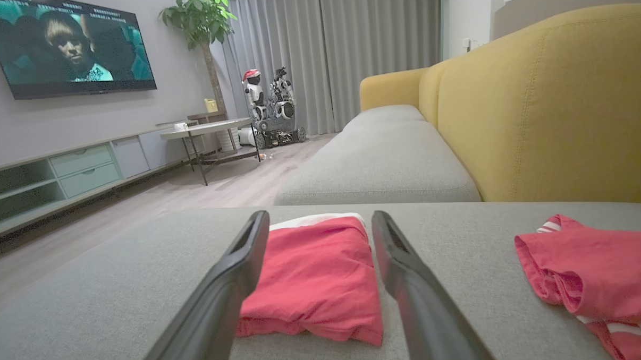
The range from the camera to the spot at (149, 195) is 84.1in.
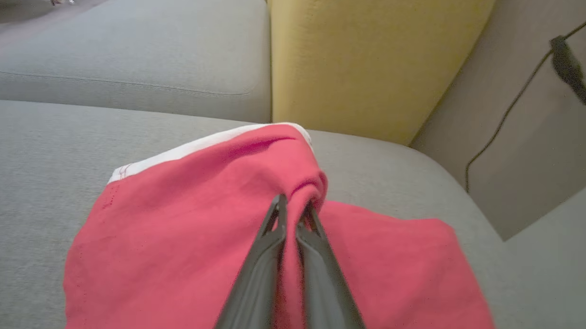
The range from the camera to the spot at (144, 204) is 6.3in.
